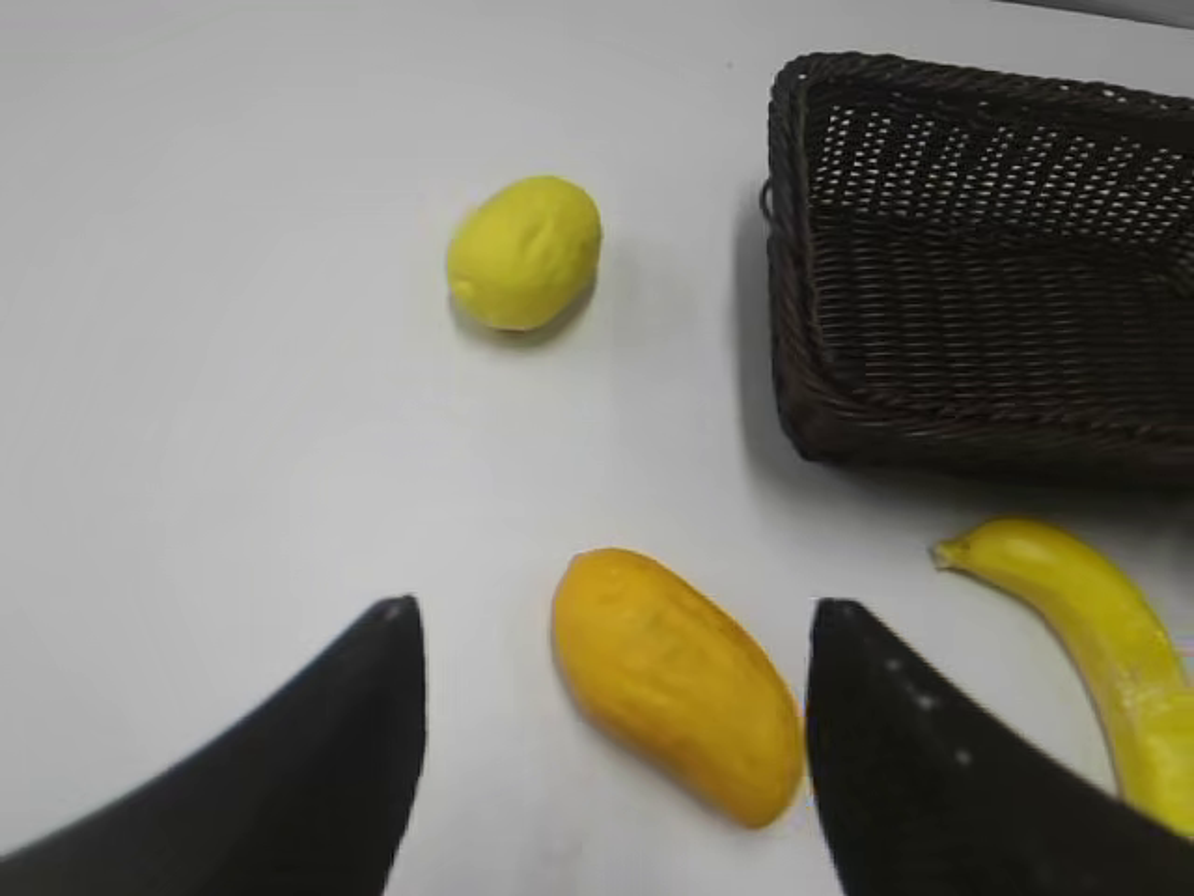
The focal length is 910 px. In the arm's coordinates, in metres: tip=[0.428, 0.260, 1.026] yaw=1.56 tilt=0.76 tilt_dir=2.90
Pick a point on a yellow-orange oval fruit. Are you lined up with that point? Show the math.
Yellow-orange oval fruit: pixel (676, 686)
Spot straight below the gripper: (466, 747)
Offset right in the image ≈ 0.072 m
Offset up in the image ≈ 0.021 m
Image right, in the arm's axes = (cos(yaw), sin(yaw)) = (cos(1.56), sin(1.56)) = (0.011, 1.000)
Image up, in the arm's axes = (-sin(yaw), cos(yaw)) = (-1.000, 0.011)
Move = offset right · image right + offset up · image up = 0.072 · (0.011, 1.000) + 0.021 · (-1.000, 0.011) = (-0.020, 0.072) m
Target = tip + move = (0.428, 0.260) + (-0.020, 0.072) = (0.408, 0.332) m
Distance to move = √((-0.020)² + 0.072²) = 0.075 m
Lined up (within 0.02 m)? 0.075 ≥ 0.02, so no
